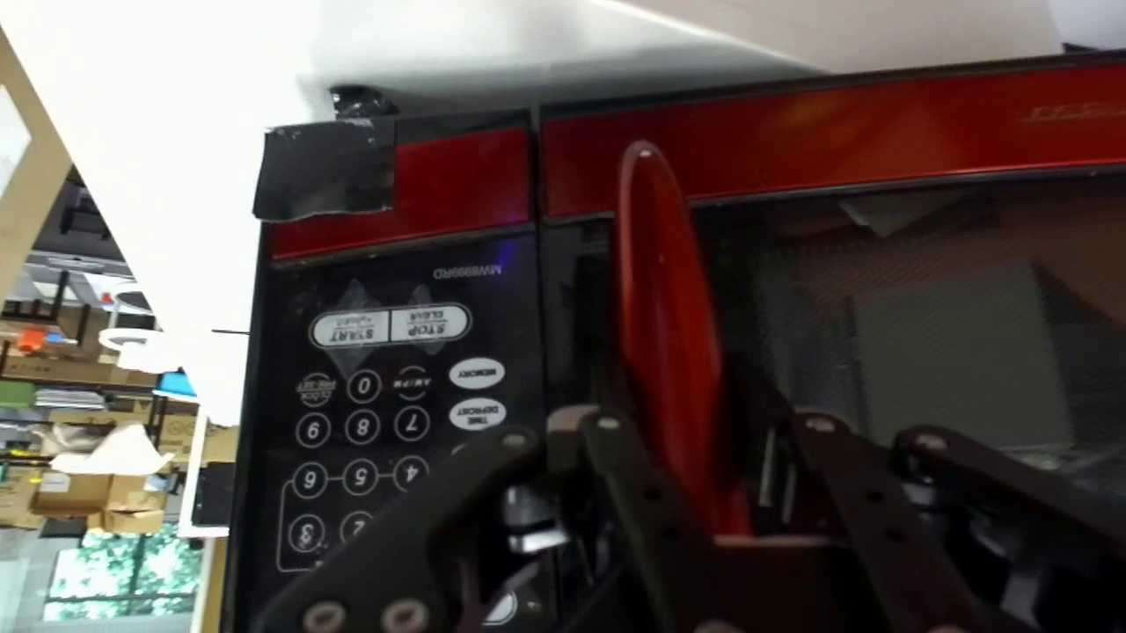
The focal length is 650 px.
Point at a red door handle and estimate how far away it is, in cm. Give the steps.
Pixel: (665, 290)
Opposite edges: (621, 350), (717, 333)
Apparent size = √((717 − 621)² + (350 − 333)²) = 97 px
Actual size ≈ 2.5 cm
Distance = focal length × actual size ÷ apparent size = 650 × 2.5 ÷ 97 = 16.8 cm
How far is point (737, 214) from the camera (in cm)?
21.9
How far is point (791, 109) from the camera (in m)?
0.227
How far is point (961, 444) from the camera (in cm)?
11.9
